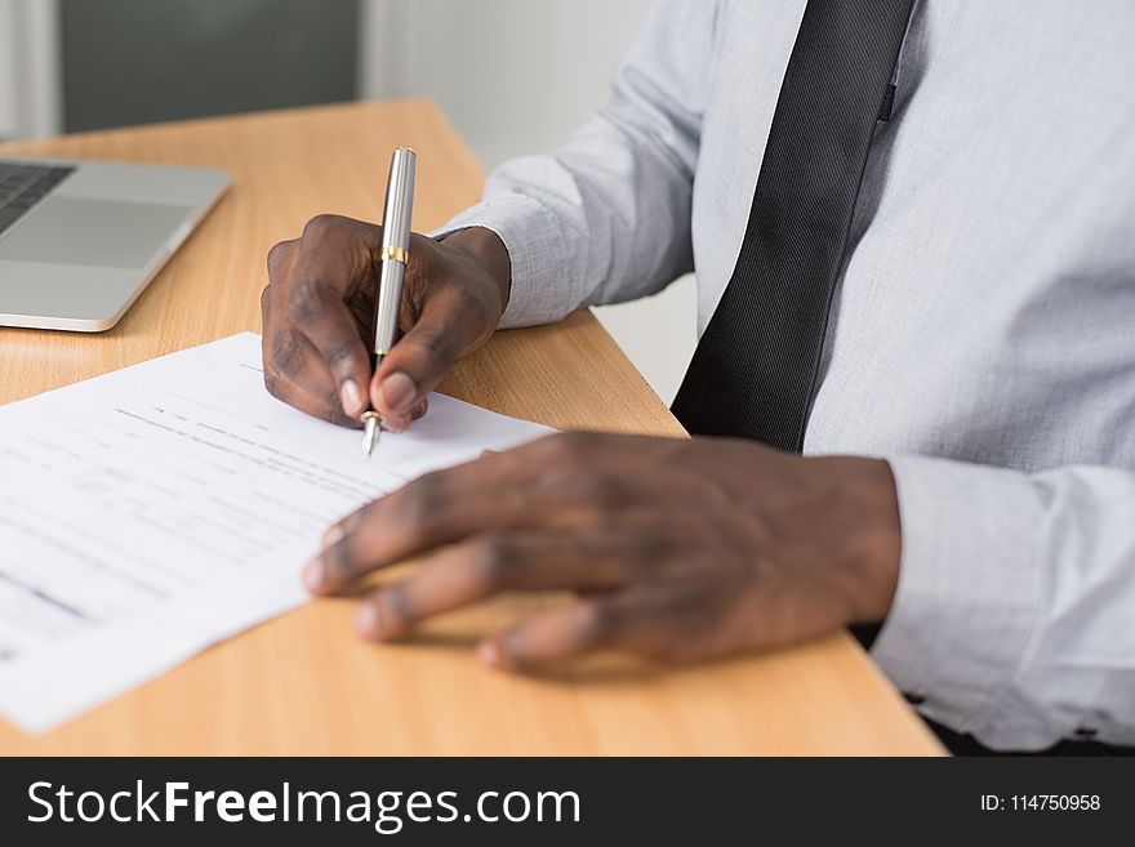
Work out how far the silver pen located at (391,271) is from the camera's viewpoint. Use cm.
Approx. 73.1 cm
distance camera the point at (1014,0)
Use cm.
Approx. 75.6 cm
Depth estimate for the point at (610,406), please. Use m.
Approx. 0.766 m
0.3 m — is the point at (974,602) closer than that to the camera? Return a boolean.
False
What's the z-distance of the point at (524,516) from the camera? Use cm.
Approx. 59.1 cm
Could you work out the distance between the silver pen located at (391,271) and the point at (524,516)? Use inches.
Approx. 6.9 in
